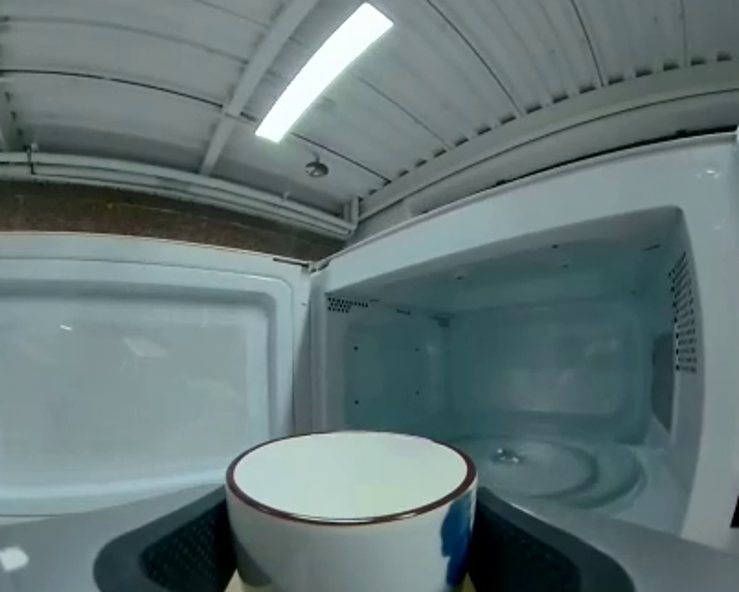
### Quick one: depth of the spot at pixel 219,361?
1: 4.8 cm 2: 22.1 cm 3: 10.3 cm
2: 22.1 cm

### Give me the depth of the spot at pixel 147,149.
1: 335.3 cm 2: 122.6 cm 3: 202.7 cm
3: 202.7 cm

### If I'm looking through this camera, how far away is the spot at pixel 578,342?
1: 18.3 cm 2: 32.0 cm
2: 32.0 cm

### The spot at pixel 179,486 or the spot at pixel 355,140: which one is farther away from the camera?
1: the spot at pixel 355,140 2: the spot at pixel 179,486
1: the spot at pixel 355,140

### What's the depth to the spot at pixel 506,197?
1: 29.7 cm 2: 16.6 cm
2: 16.6 cm

